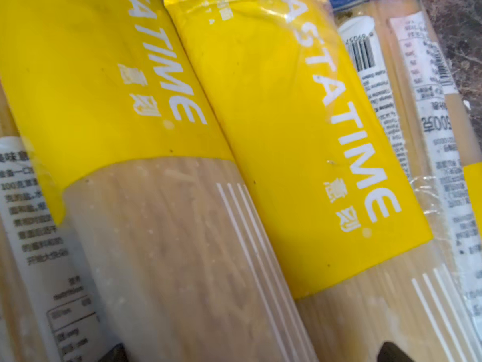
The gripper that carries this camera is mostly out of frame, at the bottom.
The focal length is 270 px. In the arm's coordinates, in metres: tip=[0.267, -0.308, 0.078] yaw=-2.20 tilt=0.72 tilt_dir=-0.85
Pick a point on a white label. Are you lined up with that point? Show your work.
White label: pixel (77, 345)
Going straight down, the gripper lands at: (250, 359)
Offset right in the image ~ -0.056 m
Offset up in the image ~ 0.006 m
Image right, in the arm's axes = (cos(yaw), sin(yaw)) = (cos(-2.20), sin(-2.20)) = (-0.589, -0.808)
Image up, in the arm's axes = (-sin(yaw), cos(yaw)) = (0.808, -0.589)
Move = offset right * image right + offset up * image up = -0.056 * (-0.589, -0.808) + 0.006 * (0.808, -0.589) = (0.038, 0.042) m
Target = tip + move = (0.267, -0.308) + (0.038, 0.042) = (0.305, -0.266) m
Length of the move = sqrt(0.038**2 + 0.042**2) = 0.057 m
Lined up (within 0.02 m)? 0.057 >= 0.02, so no
